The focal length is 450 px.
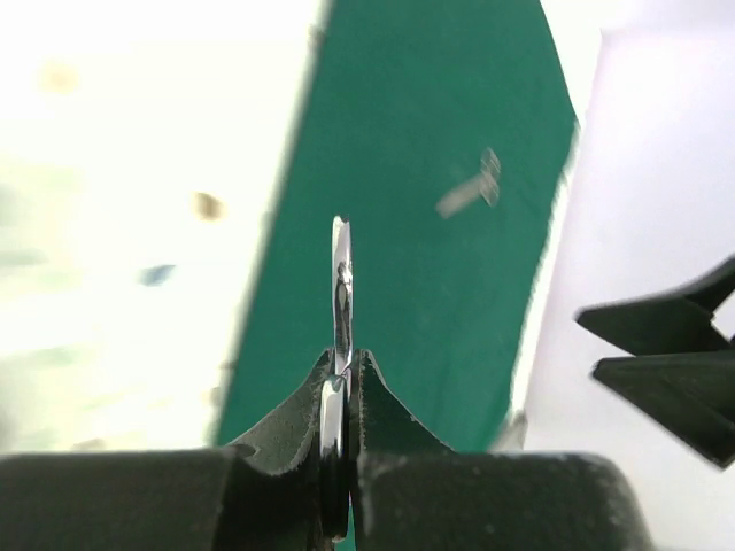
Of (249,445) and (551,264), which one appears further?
(551,264)

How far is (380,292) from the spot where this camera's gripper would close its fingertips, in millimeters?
197

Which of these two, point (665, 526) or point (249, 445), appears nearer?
point (249, 445)

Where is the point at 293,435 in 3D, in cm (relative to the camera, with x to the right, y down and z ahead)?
(-1.5, 2.8, 8.0)

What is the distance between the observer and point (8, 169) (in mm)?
143

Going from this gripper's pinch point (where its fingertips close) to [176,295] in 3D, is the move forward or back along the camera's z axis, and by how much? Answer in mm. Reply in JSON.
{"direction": "forward", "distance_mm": 55}

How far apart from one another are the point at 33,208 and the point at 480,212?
40.2 cm

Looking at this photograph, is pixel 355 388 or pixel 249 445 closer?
pixel 249 445

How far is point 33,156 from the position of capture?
147 mm

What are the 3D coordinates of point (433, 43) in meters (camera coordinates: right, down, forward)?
(0.043, -0.175, 0.330)

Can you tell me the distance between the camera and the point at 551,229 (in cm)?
76.5

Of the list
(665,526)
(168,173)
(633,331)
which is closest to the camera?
(168,173)

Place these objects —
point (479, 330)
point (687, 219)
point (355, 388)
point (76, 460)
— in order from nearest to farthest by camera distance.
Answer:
point (76, 460)
point (355, 388)
point (479, 330)
point (687, 219)

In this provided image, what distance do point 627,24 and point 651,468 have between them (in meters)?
0.773

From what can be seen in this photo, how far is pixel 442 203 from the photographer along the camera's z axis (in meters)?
0.397

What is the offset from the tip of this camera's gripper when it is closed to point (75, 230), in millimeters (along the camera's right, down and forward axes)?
(-102, -42, 14)

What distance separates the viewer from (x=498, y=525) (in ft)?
0.098

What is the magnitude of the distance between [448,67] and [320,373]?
12.42 inches

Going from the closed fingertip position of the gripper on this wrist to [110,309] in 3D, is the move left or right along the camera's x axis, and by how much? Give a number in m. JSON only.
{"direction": "left", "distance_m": 0.099}

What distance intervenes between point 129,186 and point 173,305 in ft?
0.185

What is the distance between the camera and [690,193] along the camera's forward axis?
732 mm

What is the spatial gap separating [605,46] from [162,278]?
876 mm

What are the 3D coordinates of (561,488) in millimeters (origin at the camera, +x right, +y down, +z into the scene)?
(13, 15, 31)

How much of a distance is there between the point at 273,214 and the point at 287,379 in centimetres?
10.3

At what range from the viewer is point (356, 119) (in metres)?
0.277

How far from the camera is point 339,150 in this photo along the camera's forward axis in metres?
0.270

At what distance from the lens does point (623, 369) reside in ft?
0.843
